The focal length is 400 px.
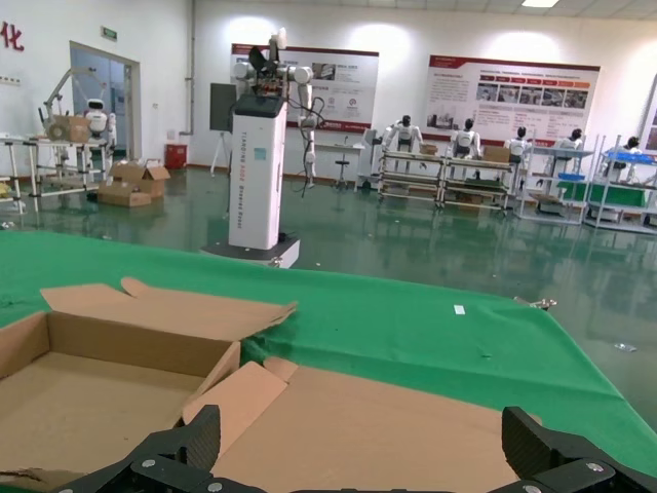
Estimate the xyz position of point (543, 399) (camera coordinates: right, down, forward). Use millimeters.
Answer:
(253, 179, 475)

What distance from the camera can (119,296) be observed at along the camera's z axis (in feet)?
2.02

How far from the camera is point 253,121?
2422 mm

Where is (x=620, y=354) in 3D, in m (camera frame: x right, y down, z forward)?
(1.653, 0.605, 2.268)

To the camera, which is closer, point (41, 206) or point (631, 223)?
point (41, 206)

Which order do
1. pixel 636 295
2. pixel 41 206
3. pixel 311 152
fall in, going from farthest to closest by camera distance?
pixel 41 206 → pixel 636 295 → pixel 311 152

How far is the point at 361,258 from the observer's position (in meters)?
3.53

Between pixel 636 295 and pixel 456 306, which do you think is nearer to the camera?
pixel 456 306

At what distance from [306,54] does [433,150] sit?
259.8 centimetres

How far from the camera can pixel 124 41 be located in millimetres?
5641

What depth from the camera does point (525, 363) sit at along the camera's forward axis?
55.2 cm

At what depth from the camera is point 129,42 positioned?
571.5 centimetres

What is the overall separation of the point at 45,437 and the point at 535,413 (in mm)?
493

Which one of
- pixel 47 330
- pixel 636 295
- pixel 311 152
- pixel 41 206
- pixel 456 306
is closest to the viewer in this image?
pixel 47 330

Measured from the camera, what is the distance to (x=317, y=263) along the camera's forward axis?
3.29m

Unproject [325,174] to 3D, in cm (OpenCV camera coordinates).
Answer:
(-8.2, -127.3, 686.5)

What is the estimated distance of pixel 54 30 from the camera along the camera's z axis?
472.8cm

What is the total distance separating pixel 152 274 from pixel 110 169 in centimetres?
489.5

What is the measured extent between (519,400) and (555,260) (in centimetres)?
401.8

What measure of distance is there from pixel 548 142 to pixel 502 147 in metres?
0.83

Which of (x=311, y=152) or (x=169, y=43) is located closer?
(x=311, y=152)

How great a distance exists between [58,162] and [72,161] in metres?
0.26

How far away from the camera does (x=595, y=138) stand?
6.36 m
